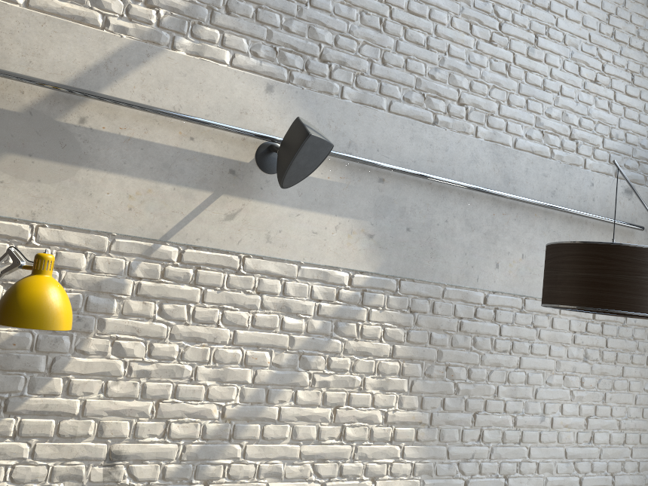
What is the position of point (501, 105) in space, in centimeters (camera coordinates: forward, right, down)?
(355, 96, -74)

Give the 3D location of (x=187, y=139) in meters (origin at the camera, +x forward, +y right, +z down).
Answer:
(2.74, -0.56, -0.43)

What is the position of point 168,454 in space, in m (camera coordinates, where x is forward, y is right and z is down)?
(2.69, -0.61, 0.83)

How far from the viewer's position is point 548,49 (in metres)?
3.72

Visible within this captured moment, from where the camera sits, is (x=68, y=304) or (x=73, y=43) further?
(x=73, y=43)

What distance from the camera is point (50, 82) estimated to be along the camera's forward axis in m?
2.45

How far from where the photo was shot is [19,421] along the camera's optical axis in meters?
2.45

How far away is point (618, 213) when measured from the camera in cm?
396

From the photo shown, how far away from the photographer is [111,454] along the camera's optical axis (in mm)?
2589

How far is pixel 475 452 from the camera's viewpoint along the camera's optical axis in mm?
3407

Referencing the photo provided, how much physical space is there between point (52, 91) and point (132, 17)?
1.45ft

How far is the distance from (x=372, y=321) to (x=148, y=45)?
1.56 meters

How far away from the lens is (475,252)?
3.44 meters

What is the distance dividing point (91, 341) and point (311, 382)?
0.96 m

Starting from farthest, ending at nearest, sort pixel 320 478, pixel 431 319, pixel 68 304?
1. pixel 431 319
2. pixel 320 478
3. pixel 68 304

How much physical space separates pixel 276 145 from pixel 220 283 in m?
0.65

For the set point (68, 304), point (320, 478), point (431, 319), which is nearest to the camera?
point (68, 304)

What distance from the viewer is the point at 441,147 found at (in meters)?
3.35

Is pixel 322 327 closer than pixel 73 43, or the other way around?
pixel 73 43

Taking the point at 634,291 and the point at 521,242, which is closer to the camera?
the point at 634,291

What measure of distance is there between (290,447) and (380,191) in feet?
4.02

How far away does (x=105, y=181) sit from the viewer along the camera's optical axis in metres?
2.59

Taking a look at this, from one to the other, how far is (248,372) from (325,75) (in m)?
1.37
